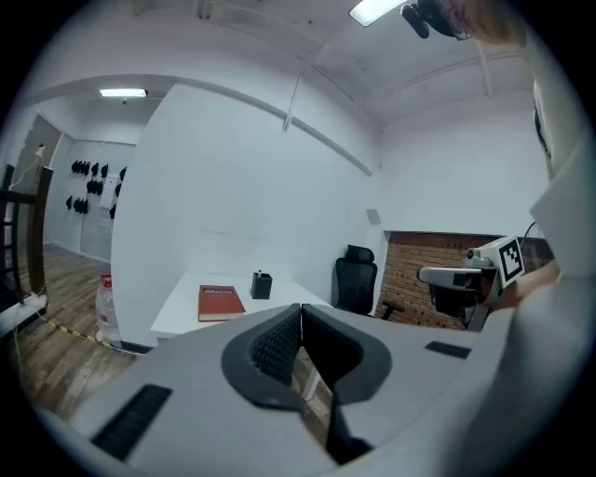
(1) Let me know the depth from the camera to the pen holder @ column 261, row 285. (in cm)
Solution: approximately 66.4 cm
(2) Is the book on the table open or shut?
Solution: The book is shut and lying flat.
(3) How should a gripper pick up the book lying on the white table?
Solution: Slide it to overhang the table edge, then grip it by its cover and pages together so it doesn't flop open.
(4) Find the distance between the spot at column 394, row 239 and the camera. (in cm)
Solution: approximately 159.3 cm
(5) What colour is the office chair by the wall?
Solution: Black
